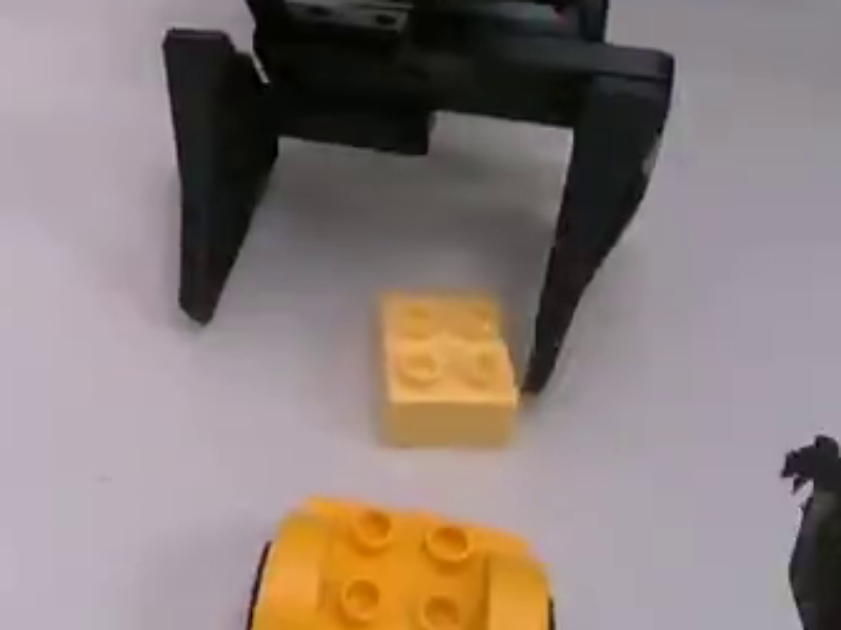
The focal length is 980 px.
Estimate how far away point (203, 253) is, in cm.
26.9
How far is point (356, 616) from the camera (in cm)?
18.9
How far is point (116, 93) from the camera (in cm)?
37.1
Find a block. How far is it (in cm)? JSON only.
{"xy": [451, 393], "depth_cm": 24.3}
